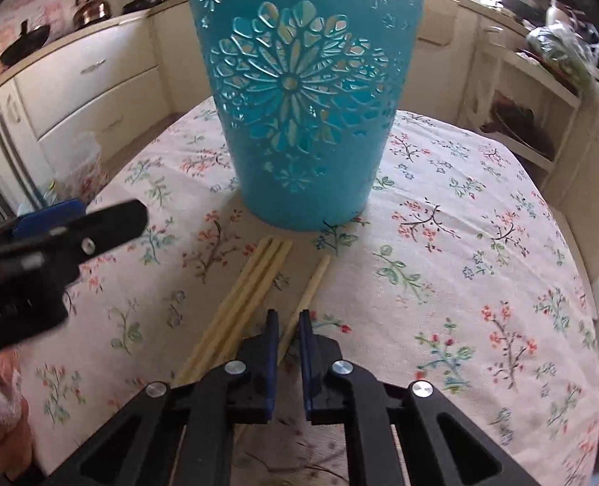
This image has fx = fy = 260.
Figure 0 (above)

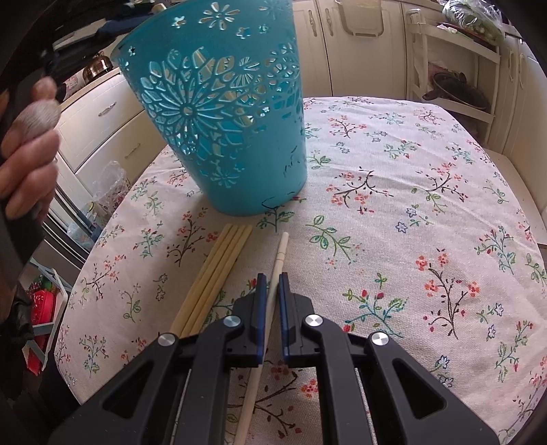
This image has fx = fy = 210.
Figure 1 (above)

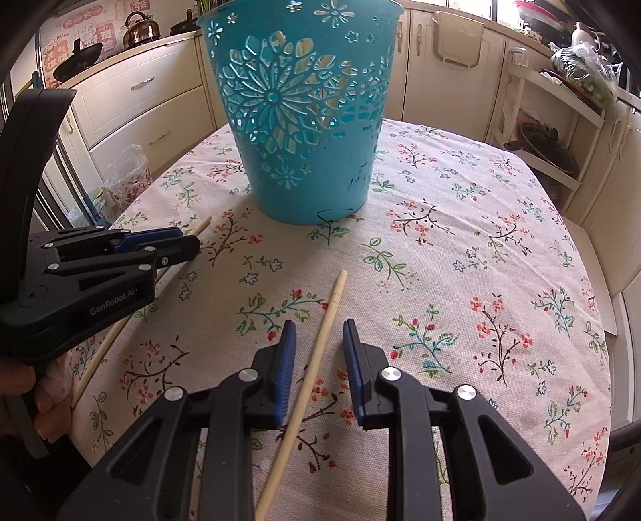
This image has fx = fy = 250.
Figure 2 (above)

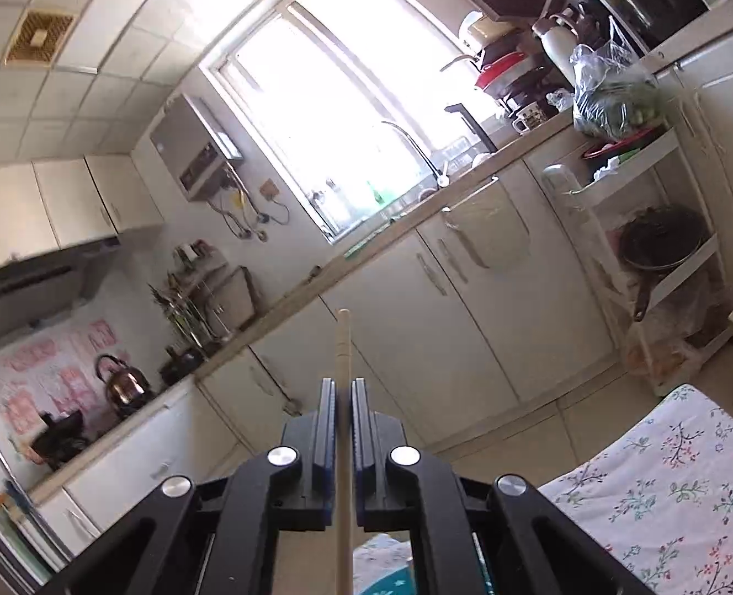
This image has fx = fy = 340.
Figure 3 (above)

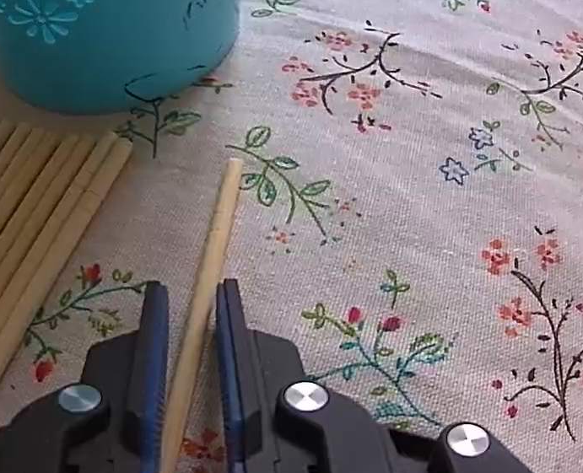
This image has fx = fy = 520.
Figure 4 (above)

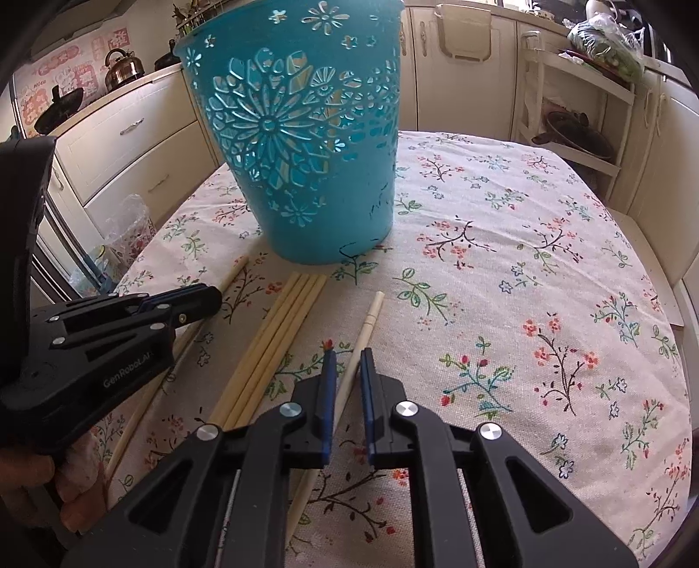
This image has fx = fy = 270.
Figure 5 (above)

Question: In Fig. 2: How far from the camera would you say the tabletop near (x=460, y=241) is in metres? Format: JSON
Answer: {"estimate_m": 0.168}

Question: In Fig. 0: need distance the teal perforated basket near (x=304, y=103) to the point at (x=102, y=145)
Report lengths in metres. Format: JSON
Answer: {"estimate_m": 1.281}

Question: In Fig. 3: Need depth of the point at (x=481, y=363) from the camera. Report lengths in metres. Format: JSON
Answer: {"estimate_m": 0.996}

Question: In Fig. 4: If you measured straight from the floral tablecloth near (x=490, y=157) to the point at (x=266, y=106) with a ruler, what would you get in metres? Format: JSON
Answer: {"estimate_m": 0.077}

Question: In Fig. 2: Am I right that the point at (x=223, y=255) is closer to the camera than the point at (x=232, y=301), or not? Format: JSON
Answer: {"estimate": false}

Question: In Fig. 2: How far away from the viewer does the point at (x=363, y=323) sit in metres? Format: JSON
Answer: {"estimate_m": 0.132}

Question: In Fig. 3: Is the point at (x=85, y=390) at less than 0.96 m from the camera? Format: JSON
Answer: {"estimate": false}

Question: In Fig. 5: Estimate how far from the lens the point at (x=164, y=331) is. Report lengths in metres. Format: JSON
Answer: {"estimate_m": 0.093}

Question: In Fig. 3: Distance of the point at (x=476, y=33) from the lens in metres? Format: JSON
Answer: {"estimate_m": 0.951}

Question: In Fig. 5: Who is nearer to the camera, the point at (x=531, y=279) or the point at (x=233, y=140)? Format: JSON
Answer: {"estimate": "point at (x=233, y=140)"}

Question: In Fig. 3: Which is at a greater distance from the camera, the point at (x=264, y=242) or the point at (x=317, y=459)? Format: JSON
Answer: {"estimate": "point at (x=264, y=242)"}

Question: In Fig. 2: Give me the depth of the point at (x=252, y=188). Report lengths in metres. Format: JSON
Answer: {"estimate_m": 0.180}

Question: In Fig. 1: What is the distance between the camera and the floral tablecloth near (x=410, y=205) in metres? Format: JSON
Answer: {"estimate_m": 0.141}

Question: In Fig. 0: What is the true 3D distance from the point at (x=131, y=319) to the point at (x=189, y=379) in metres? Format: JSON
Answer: {"estimate_m": 0.054}

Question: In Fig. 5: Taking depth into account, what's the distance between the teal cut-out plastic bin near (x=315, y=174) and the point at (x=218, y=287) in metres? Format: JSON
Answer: {"estimate_m": 0.108}

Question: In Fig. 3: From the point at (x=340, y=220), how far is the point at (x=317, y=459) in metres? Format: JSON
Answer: {"estimate_m": 1.575}

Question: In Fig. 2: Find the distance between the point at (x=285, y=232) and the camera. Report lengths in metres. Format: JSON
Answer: {"estimate_m": 0.179}

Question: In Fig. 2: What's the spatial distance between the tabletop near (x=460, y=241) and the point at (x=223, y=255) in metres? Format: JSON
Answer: {"estimate_m": 0.178}

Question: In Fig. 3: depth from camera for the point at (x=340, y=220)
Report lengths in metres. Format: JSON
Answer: {"estimate_m": 1.595}

